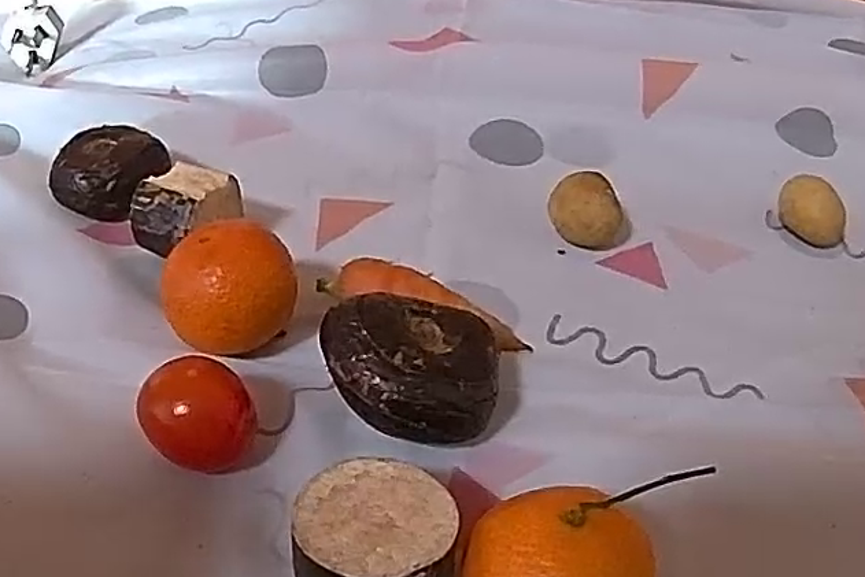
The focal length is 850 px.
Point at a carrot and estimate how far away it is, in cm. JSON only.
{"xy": [405, 283], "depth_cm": 24.5}
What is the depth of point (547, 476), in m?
0.212
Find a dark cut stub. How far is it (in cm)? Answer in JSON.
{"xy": [377, 554], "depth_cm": 16.4}
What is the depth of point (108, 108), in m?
0.342
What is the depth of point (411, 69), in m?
0.352
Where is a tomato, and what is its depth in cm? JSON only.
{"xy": [199, 413], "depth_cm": 19.9}
